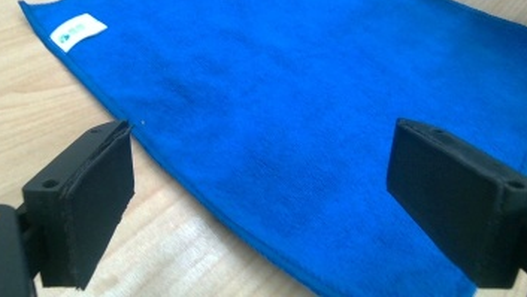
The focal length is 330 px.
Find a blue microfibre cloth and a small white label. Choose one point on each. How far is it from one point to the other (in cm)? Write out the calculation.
Blue microfibre cloth: at (266, 54), depth: about 22.9 cm
Small white label: at (84, 26), depth: about 22.5 cm
Offset across the image: about 12.9 cm
Depth offset = 22.9 - 22.5 = 0.4 cm
Straight-line distance = sqrt(offset across the image^2 + depth offset^2) = sqrt(12.9^2 + 0.4^2) = 12.9 cm
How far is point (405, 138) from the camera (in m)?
0.090
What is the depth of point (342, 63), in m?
0.233
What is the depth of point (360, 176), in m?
0.177
